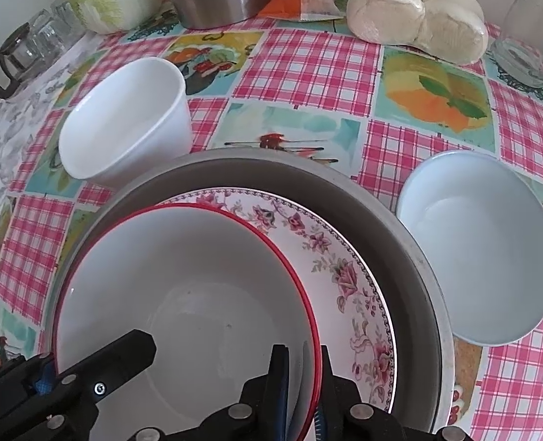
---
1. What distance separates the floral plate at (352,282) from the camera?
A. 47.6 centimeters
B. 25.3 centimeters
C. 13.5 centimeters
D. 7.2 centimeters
C
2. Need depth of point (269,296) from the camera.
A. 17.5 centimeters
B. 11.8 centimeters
B
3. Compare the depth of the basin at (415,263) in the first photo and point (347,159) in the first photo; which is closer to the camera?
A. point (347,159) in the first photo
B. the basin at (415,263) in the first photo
B
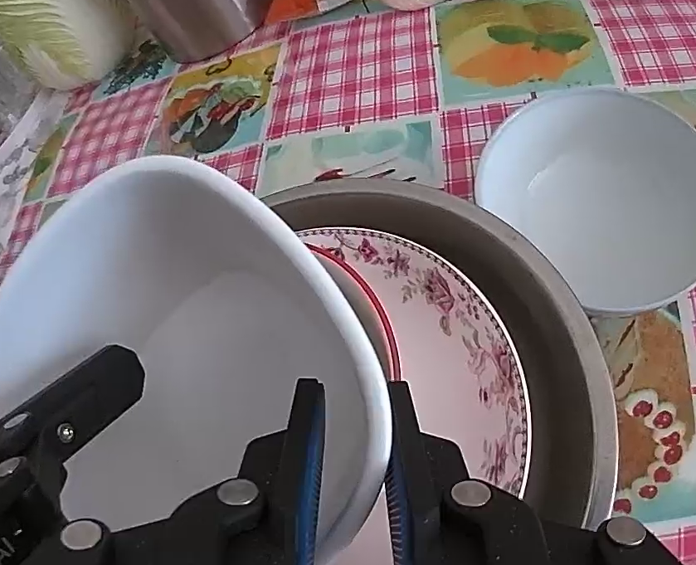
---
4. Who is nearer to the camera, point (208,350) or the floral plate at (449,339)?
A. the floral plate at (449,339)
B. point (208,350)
B
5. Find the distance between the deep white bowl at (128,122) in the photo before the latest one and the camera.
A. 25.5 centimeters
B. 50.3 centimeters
A
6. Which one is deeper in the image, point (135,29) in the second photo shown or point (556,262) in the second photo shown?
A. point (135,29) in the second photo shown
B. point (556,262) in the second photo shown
A
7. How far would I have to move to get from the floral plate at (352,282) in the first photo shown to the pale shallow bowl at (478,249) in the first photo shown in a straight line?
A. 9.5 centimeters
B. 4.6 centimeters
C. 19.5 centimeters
A
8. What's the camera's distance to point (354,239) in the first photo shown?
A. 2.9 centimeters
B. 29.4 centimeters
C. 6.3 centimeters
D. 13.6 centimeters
D
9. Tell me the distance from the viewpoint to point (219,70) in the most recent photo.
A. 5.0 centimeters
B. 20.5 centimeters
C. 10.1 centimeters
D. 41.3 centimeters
D
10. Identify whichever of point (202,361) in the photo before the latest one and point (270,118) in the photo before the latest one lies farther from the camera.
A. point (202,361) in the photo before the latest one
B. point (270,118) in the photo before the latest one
B
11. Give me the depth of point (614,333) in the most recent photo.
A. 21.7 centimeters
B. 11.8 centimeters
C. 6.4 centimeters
A
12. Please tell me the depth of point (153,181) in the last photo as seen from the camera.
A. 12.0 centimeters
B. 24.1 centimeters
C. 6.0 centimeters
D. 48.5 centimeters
A
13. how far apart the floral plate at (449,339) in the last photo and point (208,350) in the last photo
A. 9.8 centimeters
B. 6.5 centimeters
A
